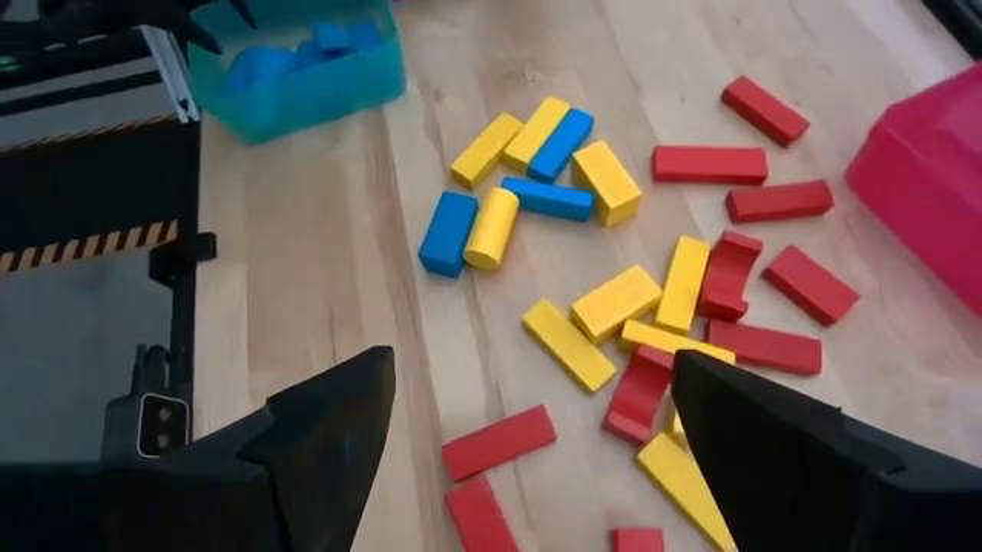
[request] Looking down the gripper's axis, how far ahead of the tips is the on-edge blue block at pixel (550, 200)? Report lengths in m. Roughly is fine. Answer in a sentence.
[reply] Along the tool axis, the on-edge blue block at pixel (550, 200) sits beyond the tool tip by 0.30 meters.
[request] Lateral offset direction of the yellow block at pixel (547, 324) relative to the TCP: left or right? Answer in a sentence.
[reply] To line up with the yellow block at pixel (547, 324), the gripper must shift right.
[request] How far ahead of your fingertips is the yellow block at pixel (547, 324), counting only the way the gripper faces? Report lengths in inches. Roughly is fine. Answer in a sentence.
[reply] The forward distance from the fingertips along the gripper's axis to the yellow block at pixel (547, 324) is 9 inches.
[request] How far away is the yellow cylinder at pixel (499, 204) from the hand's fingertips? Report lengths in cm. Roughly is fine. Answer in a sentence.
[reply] The distance separating the yellow cylinder at pixel (499, 204) from the fingertips is 30 centimeters.
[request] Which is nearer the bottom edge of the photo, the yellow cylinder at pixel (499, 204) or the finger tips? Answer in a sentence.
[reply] The finger tips are closer to the bottom edge than the yellow cylinder at pixel (499, 204).
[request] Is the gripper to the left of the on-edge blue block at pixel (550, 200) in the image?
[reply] Yes
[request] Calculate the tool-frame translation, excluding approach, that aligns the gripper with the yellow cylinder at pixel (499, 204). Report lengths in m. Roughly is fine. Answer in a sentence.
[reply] In the end effector's frame, pointing the fingers straight at the yellow cylinder at pixel (499, 204) calls for a shift of 0.01 meters to the left and 0.03 meters down.
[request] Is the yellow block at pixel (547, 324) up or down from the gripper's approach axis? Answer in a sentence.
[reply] For pointing at the yellow block at pixel (547, 324), the required vertical shift in the gripper's frame is down.
